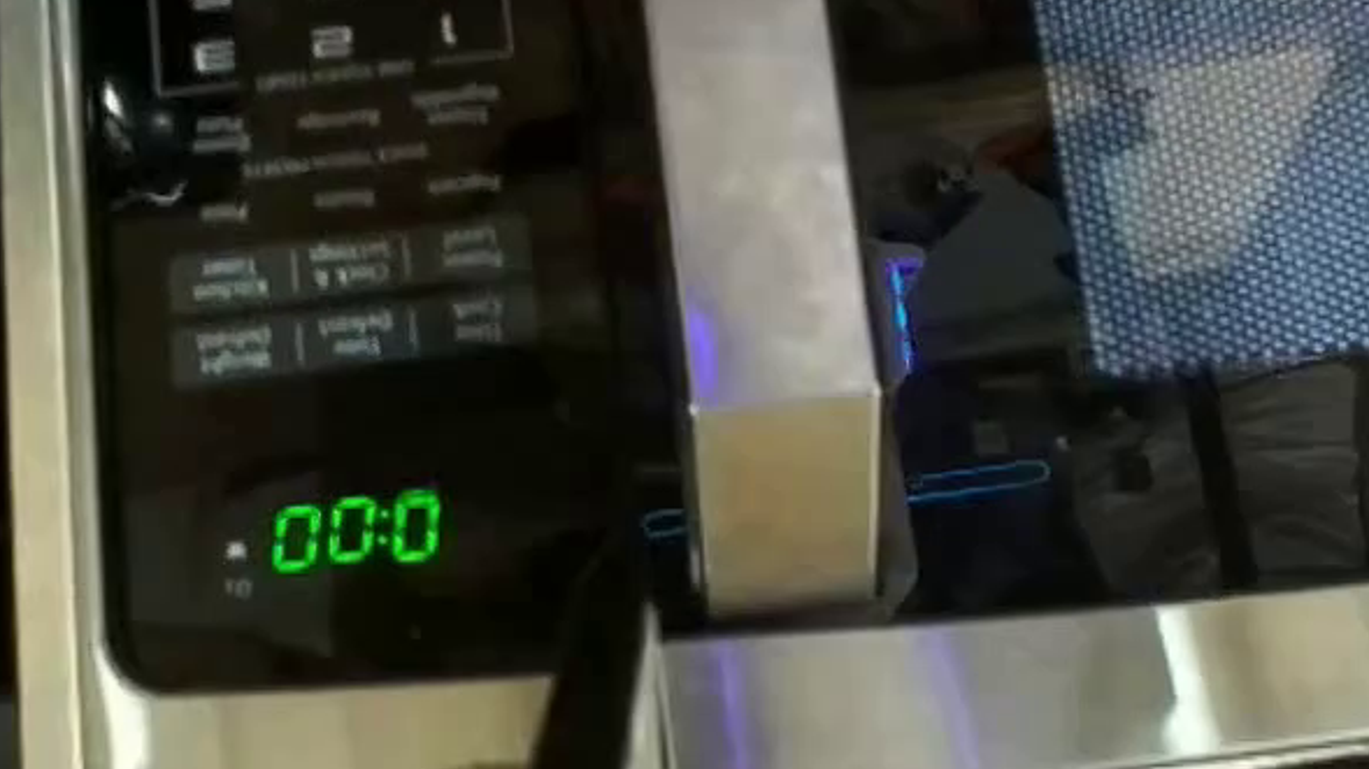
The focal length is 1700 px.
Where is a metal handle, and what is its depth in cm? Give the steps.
Pixel: (777, 342)
Edge pixels: (662, 136), (840, 119)
Apparent span = √((840 − 662)² + (136 − 119)²) = 179 px
Real span ≈ 2.4 cm
Distance = focal length × real span / apparent span = 1700 × 2.4 / 179 = 22.8 cm
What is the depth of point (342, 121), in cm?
29.2
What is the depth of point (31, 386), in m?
0.280
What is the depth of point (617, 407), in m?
0.279
